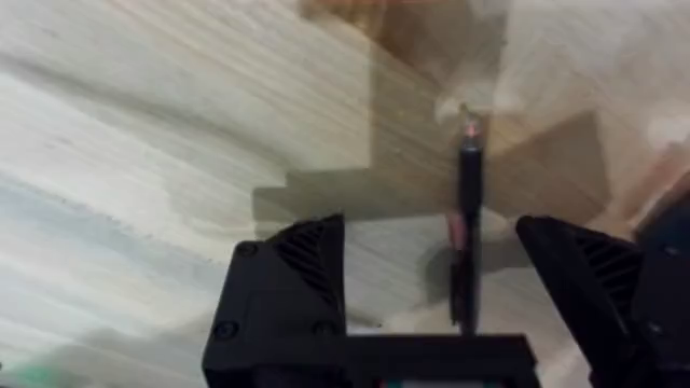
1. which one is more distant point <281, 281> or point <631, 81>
Point <631, 81>
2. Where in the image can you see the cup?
Not in view
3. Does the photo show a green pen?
No
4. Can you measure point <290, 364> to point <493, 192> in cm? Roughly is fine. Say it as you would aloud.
Fifteen centimetres
